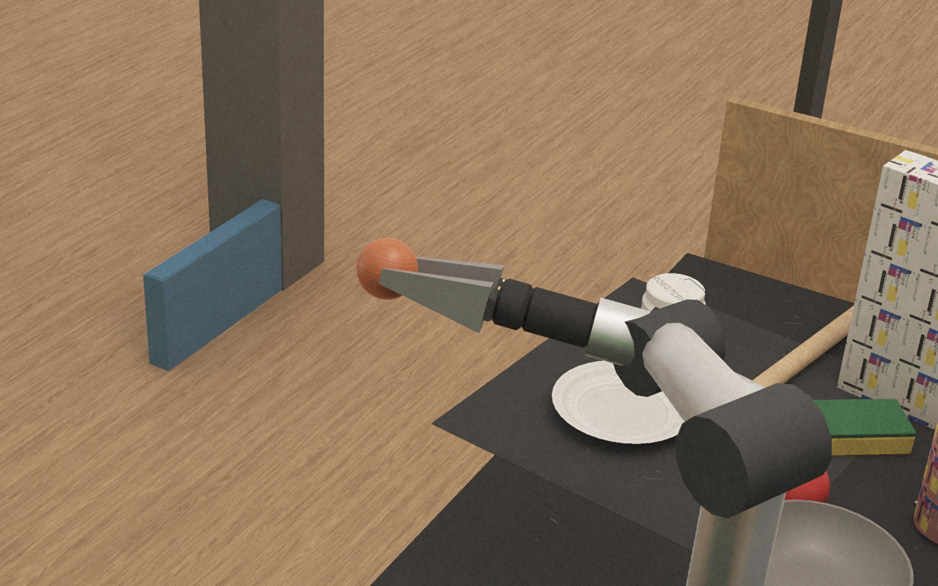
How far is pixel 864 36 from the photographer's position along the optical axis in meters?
5.177

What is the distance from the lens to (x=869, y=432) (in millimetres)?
1655

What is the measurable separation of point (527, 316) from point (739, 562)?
38.5 cm

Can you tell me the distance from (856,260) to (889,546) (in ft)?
2.123

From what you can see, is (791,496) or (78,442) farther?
(78,442)

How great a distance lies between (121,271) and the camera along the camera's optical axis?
359.1 cm

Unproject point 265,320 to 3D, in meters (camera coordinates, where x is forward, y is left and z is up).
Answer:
(3.434, 0.463, -0.063)

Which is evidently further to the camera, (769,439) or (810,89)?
(810,89)

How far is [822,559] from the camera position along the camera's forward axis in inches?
59.39

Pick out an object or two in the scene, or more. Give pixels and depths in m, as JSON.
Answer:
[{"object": "ball", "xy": [381, 260], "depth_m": 1.364}, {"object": "sponge", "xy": [868, 426], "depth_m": 1.665}]

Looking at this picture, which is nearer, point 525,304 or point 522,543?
point 525,304

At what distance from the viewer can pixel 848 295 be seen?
207.8 centimetres

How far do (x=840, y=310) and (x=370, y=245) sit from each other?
0.799 metres

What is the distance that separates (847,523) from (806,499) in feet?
0.152

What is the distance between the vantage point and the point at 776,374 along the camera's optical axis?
1.757m

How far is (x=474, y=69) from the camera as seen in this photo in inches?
187.53

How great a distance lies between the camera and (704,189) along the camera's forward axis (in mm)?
4111

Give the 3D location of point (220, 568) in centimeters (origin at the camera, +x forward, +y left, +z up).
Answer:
(271.3, 44.6, -49.5)
